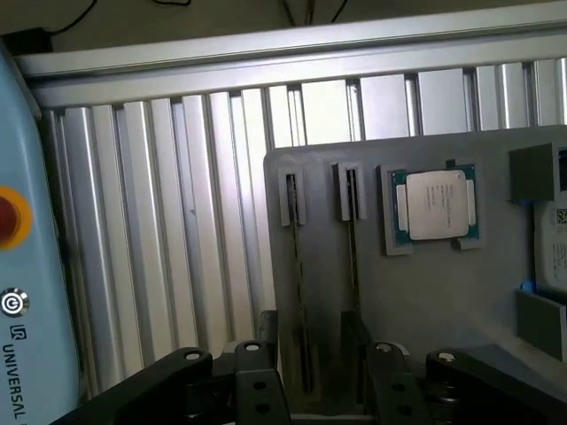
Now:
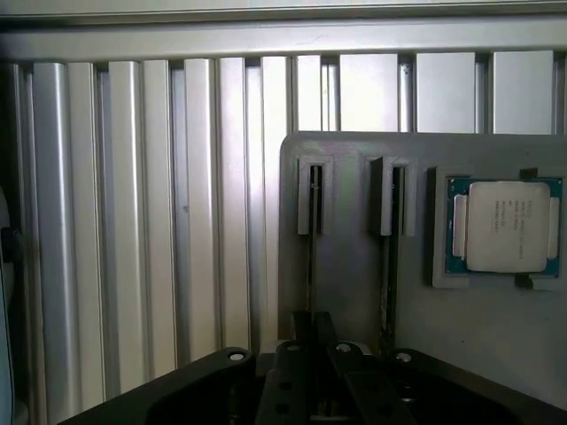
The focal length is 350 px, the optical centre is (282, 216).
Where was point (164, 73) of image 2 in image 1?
[167, 108]
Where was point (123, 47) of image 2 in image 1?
[133, 90]
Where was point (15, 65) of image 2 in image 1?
[51, 111]
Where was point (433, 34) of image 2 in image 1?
[371, 61]
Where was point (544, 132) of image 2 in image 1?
[461, 130]
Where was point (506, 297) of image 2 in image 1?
[443, 258]
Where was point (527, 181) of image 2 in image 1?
[448, 169]
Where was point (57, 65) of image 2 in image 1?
[83, 108]
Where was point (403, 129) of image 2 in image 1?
[355, 136]
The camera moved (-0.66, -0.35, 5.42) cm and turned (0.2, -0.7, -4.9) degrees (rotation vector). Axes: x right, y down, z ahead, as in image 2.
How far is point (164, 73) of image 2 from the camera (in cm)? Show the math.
In image 1: (167, 108)
Lens distortion: small
Without the rotation = (167, 108) rotated by (-0.2, 0.7, 4.9) degrees = (181, 101)
Disparity in y = 101 - 73 = 28 px
Pixels from centre = 101 - 216 = -115 px
Depth = (focal length × move down - pixels from centre × move ahead) / disparity = (350 × (-0.35) - (-115) × 5.42) / 28 = (-122.5 - (-623.3)) / 28 = 500.8 / 28 = 17.9 cm
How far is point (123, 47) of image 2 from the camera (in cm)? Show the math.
In image 1: (133, 90)
Lens distortion: small
Without the rotation = (133, 90) rotated by (-0.2, 0.7, 4.9) degrees = (149, 80)
Disparity in y = 80 - 47 = 33 px
Pixels from centre = 80 - 216 = -136 px
Depth = (focal length × move down - pixels from centre × move ahead) / disparity = (350 × (-0.35) - (-136) × 5.42) / 33 = (-122.5 - (-737.12)) / 33 = 614.62 / 33 = 18.6 cm
